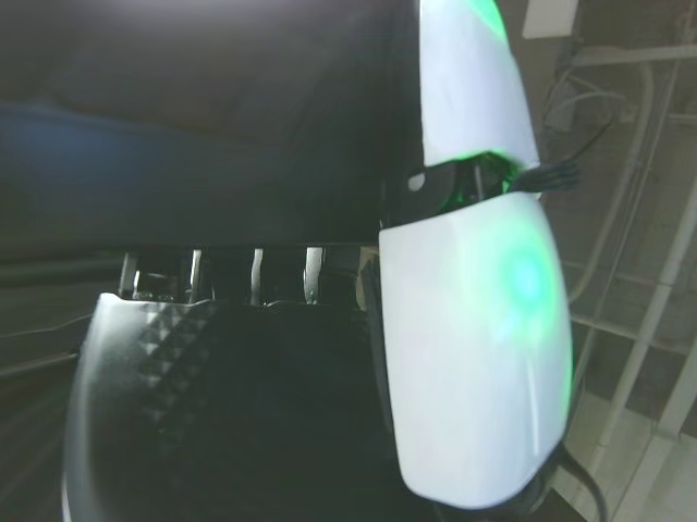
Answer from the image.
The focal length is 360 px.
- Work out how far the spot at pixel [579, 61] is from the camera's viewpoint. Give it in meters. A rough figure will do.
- 1.8 meters
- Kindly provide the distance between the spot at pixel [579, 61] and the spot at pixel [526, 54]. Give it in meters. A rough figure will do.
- 0.3 meters
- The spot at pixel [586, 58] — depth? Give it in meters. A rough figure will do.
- 1.8 meters
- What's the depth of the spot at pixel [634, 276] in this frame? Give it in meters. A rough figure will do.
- 2.1 meters
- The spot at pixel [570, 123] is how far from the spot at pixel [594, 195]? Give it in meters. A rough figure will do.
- 0.4 meters
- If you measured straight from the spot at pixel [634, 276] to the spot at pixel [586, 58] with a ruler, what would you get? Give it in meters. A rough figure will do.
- 1.2 meters
